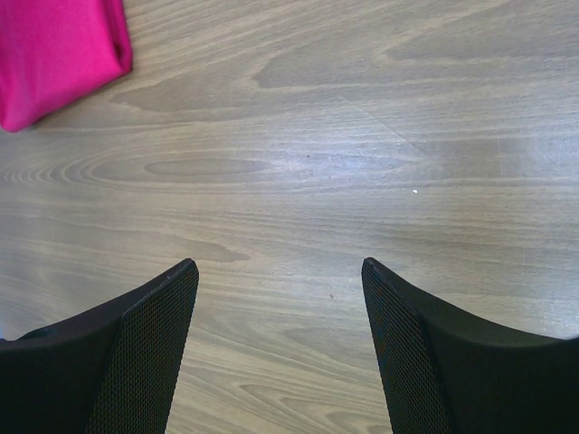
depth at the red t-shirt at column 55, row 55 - 38.4 centimeters
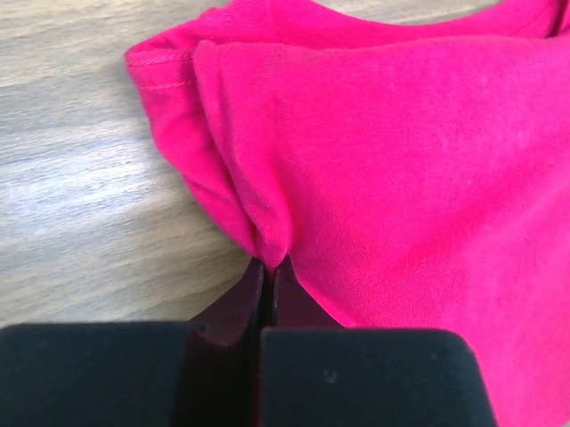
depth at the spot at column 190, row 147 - 12.7 centimeters
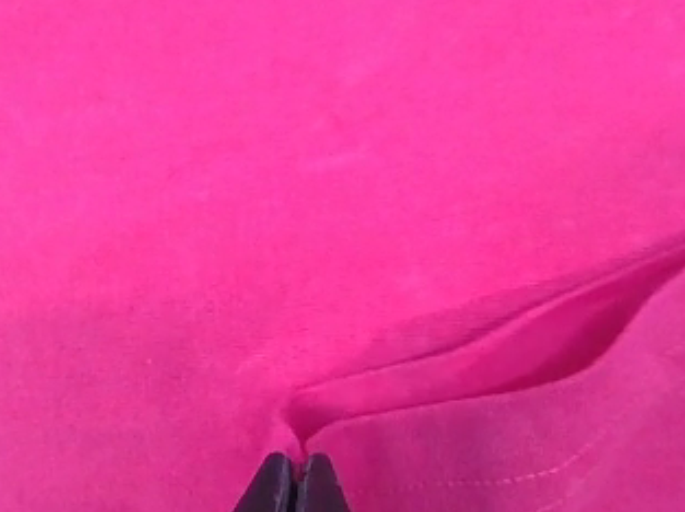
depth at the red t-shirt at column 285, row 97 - 17.6 centimeters
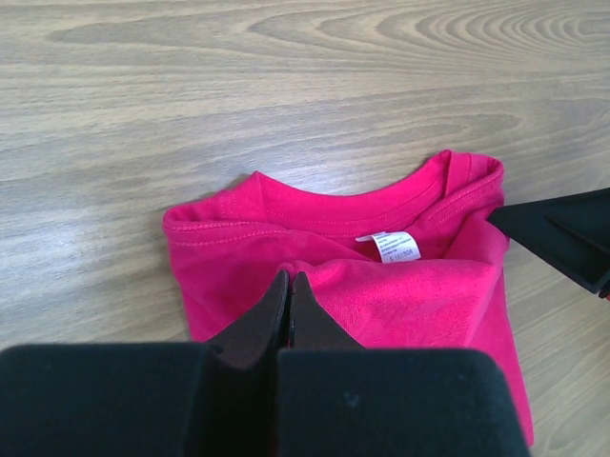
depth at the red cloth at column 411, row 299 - 19.1 centimeters
